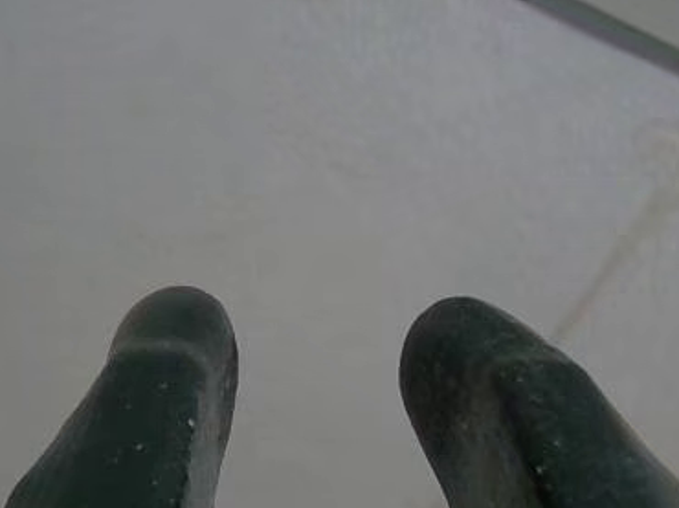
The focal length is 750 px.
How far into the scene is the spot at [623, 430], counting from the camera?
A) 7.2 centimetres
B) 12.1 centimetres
A) 7.2 centimetres
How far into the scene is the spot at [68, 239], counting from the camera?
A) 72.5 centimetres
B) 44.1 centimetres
B) 44.1 centimetres
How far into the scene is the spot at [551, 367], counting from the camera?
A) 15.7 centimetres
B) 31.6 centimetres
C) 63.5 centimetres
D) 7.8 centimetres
D) 7.8 centimetres
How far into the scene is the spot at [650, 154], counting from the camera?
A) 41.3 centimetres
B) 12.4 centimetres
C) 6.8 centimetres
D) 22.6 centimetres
A) 41.3 centimetres
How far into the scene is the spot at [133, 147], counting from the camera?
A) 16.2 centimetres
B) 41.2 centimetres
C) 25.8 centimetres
B) 41.2 centimetres
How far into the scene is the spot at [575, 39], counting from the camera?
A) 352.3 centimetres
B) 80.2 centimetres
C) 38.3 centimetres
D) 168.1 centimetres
C) 38.3 centimetres
